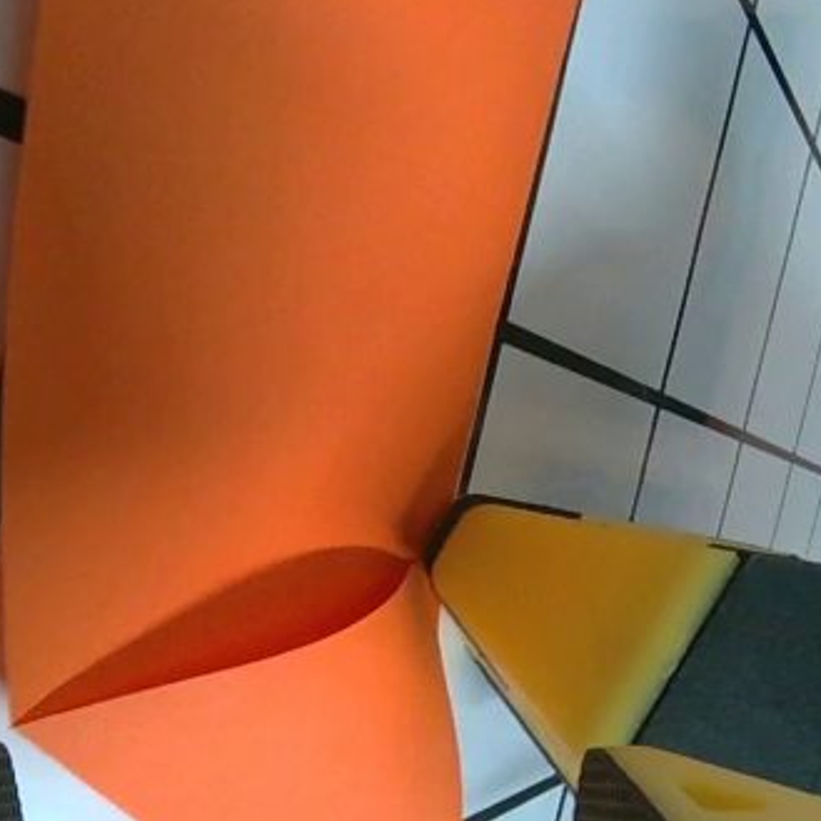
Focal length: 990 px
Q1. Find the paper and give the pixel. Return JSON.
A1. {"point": [263, 275]}

